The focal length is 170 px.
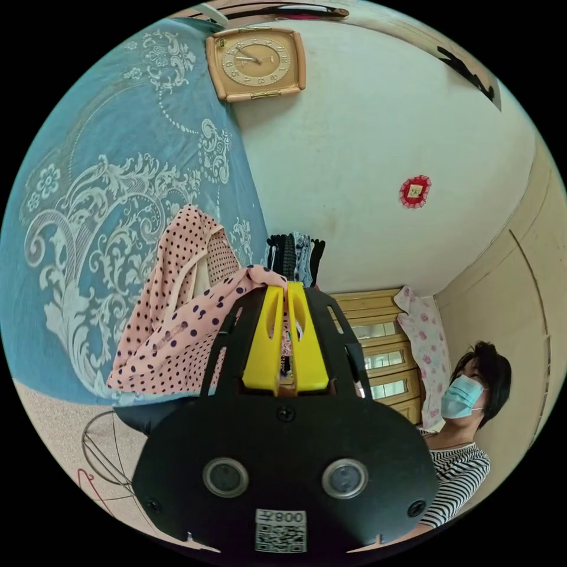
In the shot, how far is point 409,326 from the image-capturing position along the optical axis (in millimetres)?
2100

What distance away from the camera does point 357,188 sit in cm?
106.5

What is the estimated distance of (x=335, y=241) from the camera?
5.265ft

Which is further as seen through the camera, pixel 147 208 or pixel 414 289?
pixel 414 289

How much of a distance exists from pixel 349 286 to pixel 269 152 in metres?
2.121

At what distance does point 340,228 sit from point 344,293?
1.388 m

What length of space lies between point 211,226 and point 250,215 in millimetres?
558

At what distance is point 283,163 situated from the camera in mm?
918

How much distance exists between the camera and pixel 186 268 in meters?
0.360

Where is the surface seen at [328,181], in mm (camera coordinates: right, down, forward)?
(315, -775, 1039)

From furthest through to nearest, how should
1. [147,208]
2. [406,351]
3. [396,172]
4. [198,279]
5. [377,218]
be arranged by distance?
[406,351] → [377,218] → [396,172] → [198,279] → [147,208]

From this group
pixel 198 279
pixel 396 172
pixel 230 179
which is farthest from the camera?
pixel 396 172

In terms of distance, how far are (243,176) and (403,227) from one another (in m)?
1.543

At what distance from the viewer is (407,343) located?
2.061 meters

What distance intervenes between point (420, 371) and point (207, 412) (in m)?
2.783

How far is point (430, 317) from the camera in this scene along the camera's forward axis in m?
2.138

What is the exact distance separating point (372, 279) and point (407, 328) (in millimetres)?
942

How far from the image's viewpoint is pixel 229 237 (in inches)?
27.29

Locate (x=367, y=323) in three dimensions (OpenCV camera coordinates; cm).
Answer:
(125.7, 52.5, 230.7)

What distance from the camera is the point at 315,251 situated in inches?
52.28

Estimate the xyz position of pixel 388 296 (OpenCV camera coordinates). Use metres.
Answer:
(1.720, 0.124, 2.431)

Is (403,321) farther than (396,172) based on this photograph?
Yes

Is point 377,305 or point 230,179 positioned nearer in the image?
point 230,179
